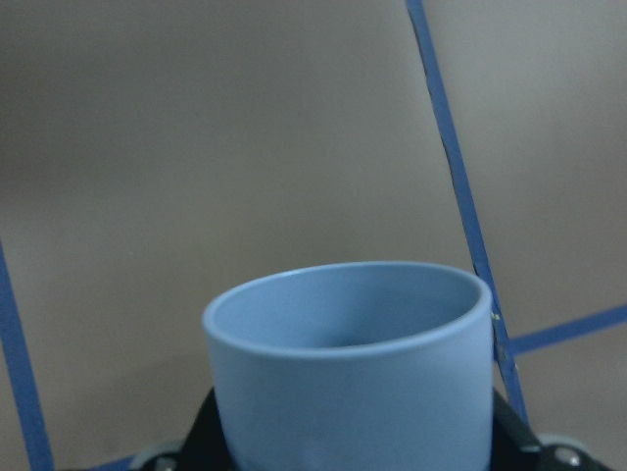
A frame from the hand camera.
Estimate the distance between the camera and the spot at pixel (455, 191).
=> About 10.2 in
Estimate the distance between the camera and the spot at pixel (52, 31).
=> About 8.5 in
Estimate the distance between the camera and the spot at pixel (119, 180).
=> About 8.7 in
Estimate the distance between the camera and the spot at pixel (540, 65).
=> About 10.8 in
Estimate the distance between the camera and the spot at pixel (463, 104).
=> About 10.3 in
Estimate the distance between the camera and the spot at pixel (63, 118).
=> About 8.5 in
